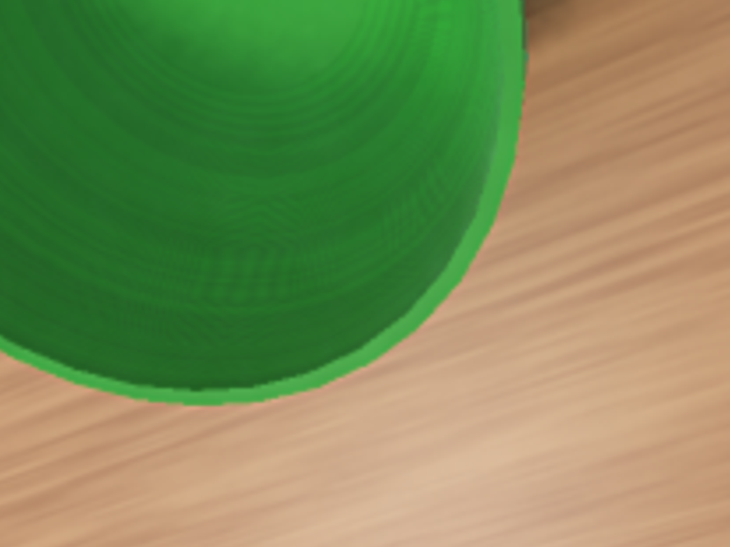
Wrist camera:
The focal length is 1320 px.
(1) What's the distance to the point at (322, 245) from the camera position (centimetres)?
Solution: 24.0 cm
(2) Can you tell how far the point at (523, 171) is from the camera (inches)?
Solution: 9.6 in
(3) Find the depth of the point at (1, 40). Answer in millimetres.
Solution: 253 mm
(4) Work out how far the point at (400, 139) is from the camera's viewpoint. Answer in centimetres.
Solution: 23.5 cm
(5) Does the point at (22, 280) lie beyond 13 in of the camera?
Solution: No
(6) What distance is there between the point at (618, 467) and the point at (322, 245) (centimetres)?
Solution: 7.8 cm
